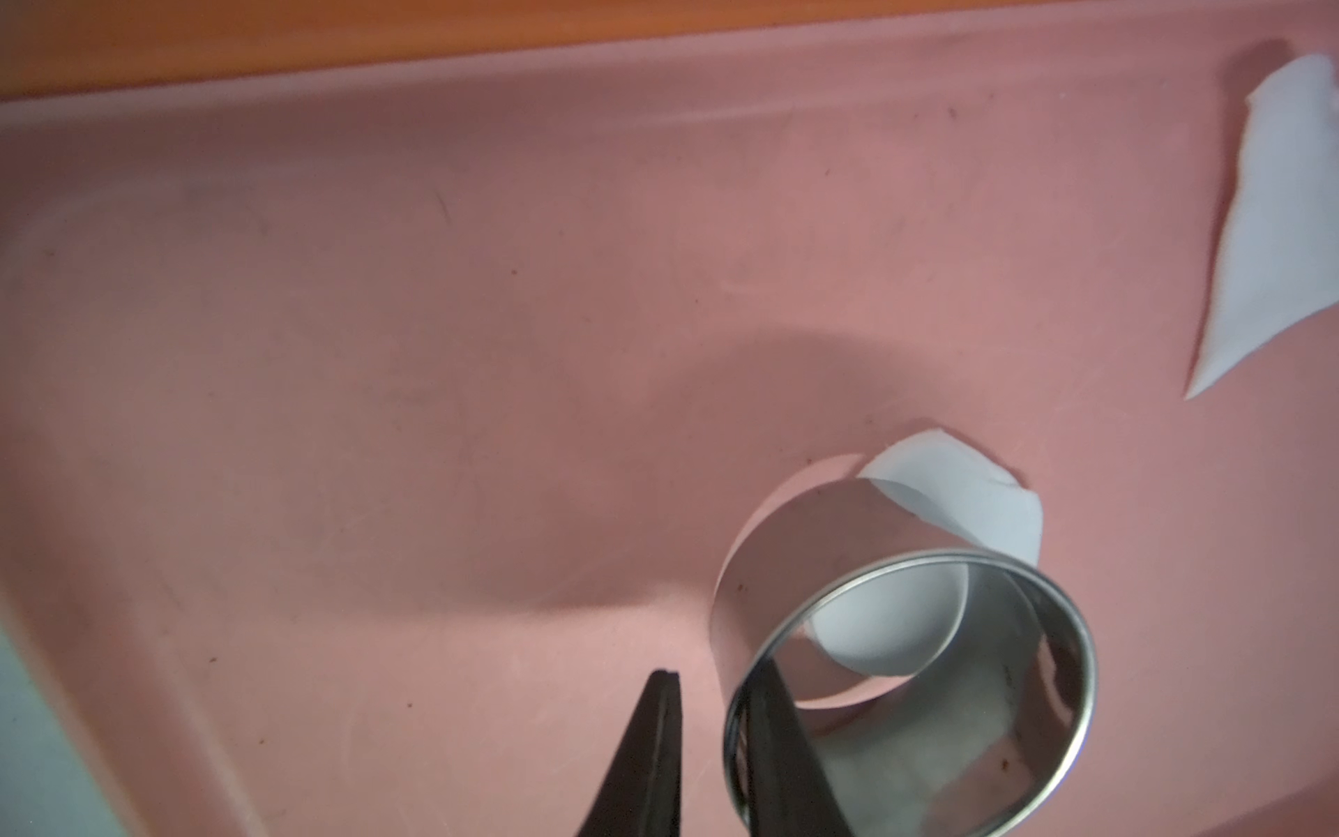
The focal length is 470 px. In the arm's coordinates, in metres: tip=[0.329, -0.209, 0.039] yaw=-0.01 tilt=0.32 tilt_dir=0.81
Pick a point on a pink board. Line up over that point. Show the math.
Pink board: pixel (434, 335)
Spot straight below the gripper: (662, 617)
Gap right in the image ~ -0.044 m
Gap up in the image ~ 0.065 m
Image right, in the arm's axes = (cos(yaw), sin(yaw)) = (cos(-0.01), sin(-0.01)) = (1.000, -0.010)
Image up, in the arm's axes = (-sin(yaw), cos(yaw)) = (0.010, 1.000)
Move = gap right * image right + gap up * image up = -0.044 * (1.000, -0.010) + 0.065 * (0.010, 1.000) = (-0.043, 0.065) m
Target = tip + move = (0.329, -0.209) + (-0.043, 0.065) = (0.286, -0.144) m
Length of the move = sqrt((-0.043)**2 + 0.065**2) = 0.078 m
Lined up before moving (within 0.02 m)? 0.078 >= 0.02, so no
